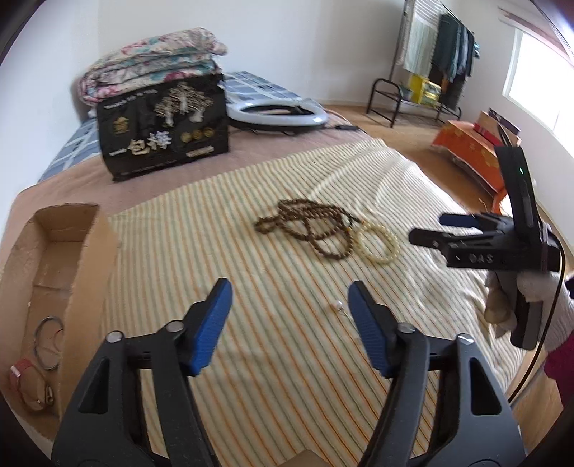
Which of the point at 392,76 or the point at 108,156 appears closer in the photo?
the point at 108,156

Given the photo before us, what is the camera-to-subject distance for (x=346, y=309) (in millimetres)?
200

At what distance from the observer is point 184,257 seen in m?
0.22

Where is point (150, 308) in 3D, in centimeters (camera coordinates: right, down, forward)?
(-13.4, 8.0, 17.5)

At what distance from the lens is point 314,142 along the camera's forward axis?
1.435 feet

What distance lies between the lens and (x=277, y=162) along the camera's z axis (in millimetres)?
354

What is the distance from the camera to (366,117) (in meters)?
1.67

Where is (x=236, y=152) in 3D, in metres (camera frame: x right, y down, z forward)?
(-0.094, -0.135, 0.383)

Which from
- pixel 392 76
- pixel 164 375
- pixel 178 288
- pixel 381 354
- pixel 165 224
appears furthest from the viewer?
pixel 392 76

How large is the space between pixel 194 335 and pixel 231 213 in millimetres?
211

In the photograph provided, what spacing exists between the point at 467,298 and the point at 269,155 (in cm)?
39.0

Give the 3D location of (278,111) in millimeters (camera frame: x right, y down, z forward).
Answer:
(-26, -313, 546)

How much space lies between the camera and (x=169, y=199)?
0.28 metres

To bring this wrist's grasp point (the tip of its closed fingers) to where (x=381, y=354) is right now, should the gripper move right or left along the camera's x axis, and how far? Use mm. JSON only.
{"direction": "right", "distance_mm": 35}

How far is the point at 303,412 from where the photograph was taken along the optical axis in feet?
0.43

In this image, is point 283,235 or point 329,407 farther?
point 283,235

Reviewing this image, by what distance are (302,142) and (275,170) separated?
131mm

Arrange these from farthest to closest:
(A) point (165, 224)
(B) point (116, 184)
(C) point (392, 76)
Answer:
(C) point (392, 76)
(B) point (116, 184)
(A) point (165, 224)

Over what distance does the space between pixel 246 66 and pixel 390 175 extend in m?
1.48

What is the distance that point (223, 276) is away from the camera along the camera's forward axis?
8.30 inches

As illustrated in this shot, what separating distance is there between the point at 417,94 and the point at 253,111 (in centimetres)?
189.7

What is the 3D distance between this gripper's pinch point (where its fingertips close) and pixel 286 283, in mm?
86

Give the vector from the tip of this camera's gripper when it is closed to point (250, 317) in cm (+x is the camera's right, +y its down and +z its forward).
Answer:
(-3.4, 4.7, 5.6)

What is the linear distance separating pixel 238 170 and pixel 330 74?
5.899 ft

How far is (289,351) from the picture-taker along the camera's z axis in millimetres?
169

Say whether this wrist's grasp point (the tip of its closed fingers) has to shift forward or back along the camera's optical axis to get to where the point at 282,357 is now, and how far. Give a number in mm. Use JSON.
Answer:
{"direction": "forward", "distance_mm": 33}
